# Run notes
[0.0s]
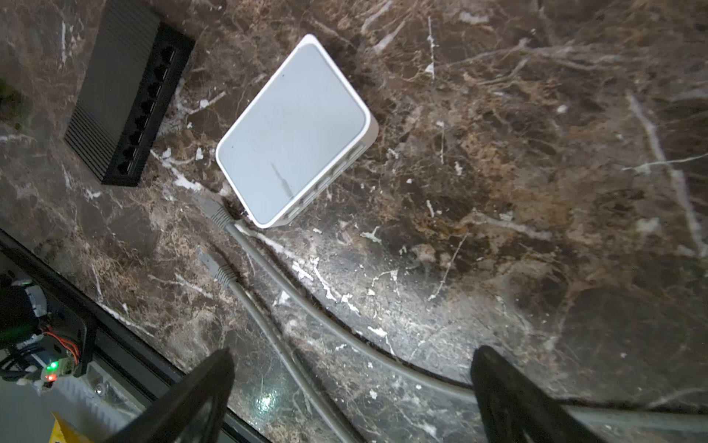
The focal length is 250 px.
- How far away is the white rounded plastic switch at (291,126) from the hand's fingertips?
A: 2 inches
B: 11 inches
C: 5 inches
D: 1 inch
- C
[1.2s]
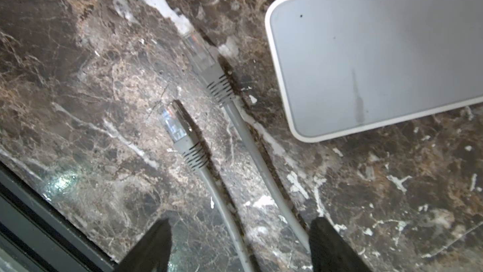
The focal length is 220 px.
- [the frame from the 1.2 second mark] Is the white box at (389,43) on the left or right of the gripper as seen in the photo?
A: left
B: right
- B
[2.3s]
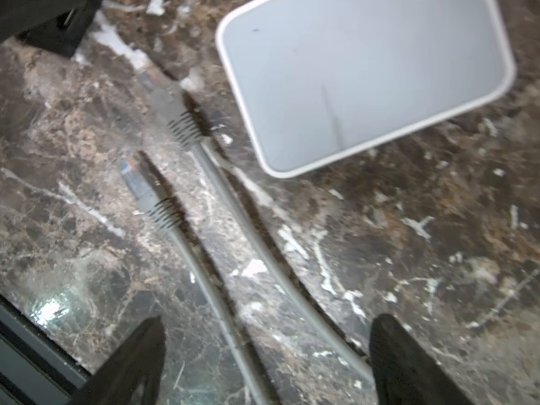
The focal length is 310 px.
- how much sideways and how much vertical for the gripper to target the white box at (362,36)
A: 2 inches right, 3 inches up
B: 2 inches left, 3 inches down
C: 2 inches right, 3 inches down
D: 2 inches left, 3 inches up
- A
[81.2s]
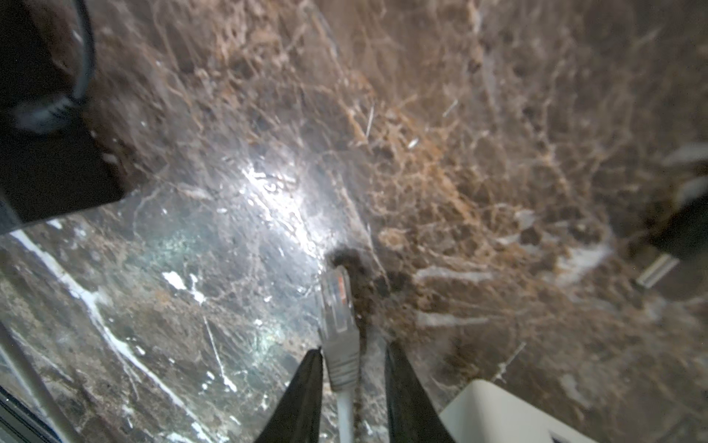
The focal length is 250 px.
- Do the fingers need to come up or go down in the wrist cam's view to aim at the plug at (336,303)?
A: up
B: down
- A
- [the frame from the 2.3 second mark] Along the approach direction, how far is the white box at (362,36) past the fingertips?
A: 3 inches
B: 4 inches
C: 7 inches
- A
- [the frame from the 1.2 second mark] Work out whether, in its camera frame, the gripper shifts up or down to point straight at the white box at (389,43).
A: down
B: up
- B
